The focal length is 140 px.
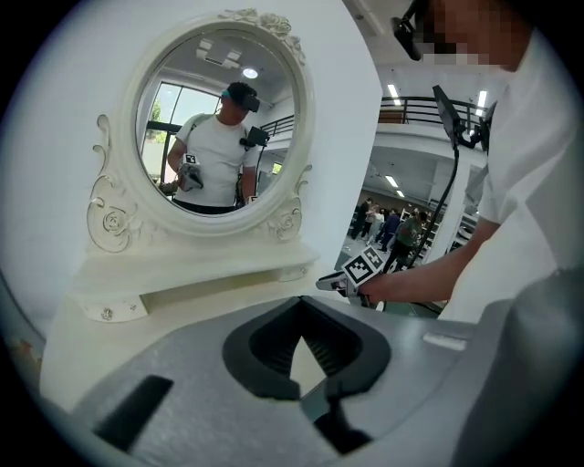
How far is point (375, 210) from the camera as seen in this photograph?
445.1 centimetres

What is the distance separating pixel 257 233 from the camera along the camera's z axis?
460mm

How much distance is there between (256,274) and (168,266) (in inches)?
11.20

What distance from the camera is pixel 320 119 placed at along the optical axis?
448 mm

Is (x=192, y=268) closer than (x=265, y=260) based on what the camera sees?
Yes

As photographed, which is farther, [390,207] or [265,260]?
[390,207]

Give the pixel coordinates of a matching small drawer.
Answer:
(108, 309)

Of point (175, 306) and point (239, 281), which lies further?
point (239, 281)

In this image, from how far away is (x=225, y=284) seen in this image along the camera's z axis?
38.8cm

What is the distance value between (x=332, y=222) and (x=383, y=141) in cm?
286.9

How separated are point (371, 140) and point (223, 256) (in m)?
1.15

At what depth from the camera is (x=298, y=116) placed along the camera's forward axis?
40.0cm

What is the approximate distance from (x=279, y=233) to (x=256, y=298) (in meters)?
0.25

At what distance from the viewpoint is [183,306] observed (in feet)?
0.87

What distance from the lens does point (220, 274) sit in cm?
30.9

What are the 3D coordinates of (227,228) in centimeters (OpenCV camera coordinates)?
(-19.2, -1.0, 36.8)

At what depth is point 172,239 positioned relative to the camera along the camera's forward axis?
28.9 centimetres

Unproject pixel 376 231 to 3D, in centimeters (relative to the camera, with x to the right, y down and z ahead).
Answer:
(280.6, -2.9, 434.3)
